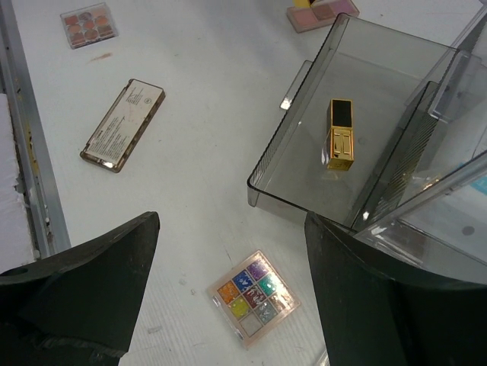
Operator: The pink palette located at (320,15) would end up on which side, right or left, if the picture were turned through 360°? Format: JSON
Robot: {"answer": "right"}
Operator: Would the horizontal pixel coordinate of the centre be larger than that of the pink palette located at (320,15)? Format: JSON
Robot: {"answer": "no"}
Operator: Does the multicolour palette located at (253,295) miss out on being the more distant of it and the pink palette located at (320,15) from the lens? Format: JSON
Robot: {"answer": "yes"}
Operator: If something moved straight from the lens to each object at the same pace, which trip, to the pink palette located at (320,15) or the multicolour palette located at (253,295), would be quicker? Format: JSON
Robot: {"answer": "the multicolour palette"}
